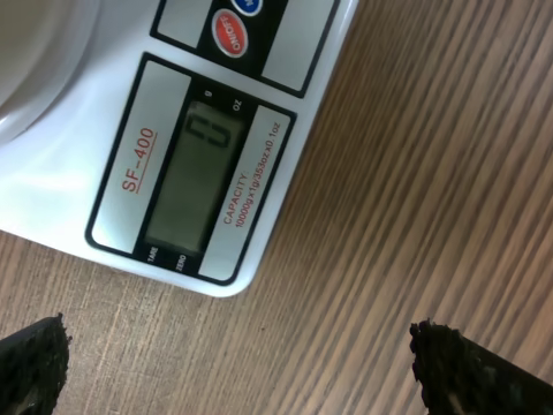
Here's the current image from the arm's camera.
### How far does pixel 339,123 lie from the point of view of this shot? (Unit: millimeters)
Around 151 millimeters.

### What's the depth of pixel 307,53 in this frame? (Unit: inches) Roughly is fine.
That's 5 inches.

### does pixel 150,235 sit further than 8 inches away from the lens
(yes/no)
no

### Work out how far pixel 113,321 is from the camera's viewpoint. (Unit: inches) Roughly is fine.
The camera is 6 inches from pixel 113,321.

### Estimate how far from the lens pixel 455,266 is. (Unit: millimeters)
The depth is 165 millimeters.

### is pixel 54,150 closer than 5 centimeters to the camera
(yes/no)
no

